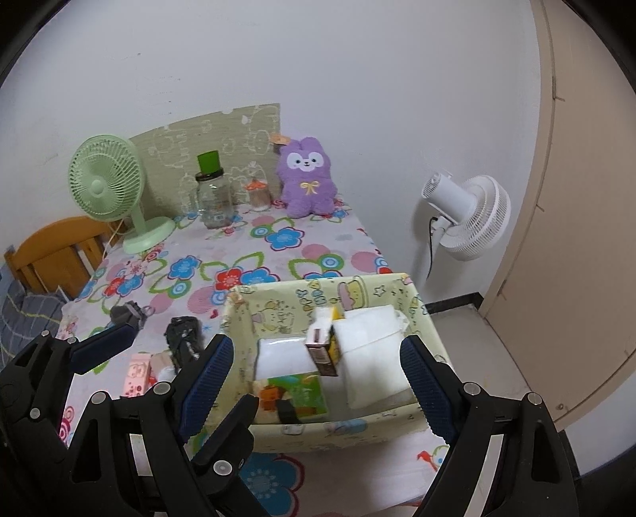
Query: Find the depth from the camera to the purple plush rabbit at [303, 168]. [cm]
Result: 55.4 centimeters.
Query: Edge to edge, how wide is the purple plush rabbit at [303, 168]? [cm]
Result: 11.9 centimeters.
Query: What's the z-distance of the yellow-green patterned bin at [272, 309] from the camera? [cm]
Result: 26.6 centimeters.
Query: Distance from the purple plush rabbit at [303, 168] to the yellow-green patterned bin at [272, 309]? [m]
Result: 0.411 meters.
